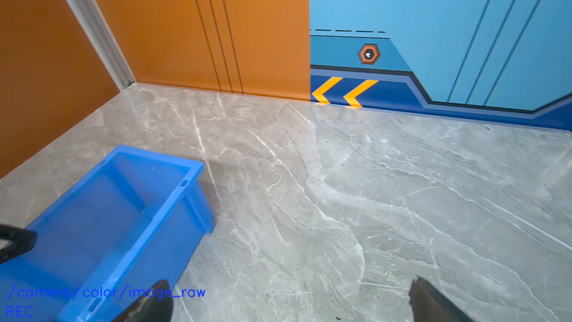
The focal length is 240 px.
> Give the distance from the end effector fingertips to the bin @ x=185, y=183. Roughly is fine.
26cm
